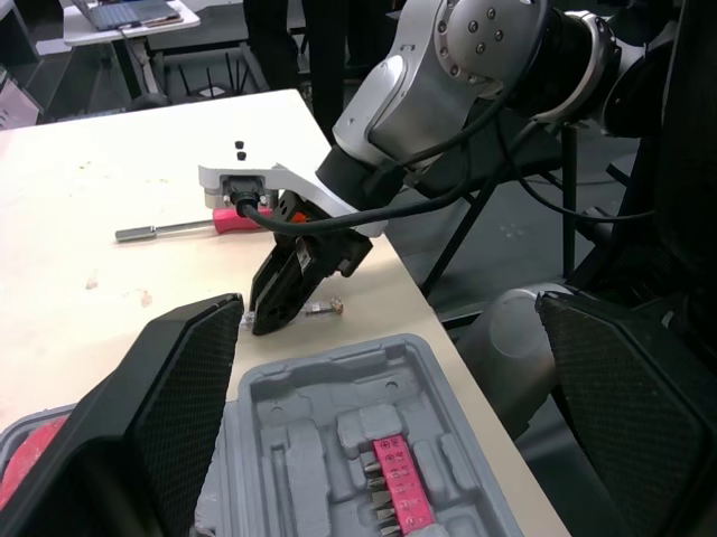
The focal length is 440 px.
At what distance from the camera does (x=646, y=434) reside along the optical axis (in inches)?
2.62

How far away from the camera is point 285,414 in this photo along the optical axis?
245mm

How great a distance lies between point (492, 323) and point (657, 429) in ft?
1.165

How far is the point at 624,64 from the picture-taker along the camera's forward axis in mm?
257

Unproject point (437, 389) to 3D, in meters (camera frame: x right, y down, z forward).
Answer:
(0.045, 0.071, 0.256)

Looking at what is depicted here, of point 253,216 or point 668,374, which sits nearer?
point 668,374

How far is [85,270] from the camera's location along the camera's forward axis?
372mm

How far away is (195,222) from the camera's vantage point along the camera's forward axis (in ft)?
1.329

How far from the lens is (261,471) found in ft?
0.716

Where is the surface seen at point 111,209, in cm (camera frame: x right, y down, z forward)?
(-25.0, -5.9, 44.0)

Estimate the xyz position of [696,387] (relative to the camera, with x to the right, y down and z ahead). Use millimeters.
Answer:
(48, 17, 62)

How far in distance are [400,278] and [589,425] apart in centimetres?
26.7

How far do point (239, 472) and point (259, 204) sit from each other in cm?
15.2

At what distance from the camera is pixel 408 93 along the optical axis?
0.236 m

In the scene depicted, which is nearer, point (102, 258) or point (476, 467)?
point (476, 467)

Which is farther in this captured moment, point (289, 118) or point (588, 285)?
point (588, 285)

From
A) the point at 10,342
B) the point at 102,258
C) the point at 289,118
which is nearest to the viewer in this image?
the point at 10,342

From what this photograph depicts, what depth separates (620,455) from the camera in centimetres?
7.3

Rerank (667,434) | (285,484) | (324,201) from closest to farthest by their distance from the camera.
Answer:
(667,434) < (285,484) < (324,201)

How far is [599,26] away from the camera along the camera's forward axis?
25.4 cm

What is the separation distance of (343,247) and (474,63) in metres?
0.129

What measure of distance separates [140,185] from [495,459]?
0.436m

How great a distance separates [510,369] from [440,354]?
0.128m
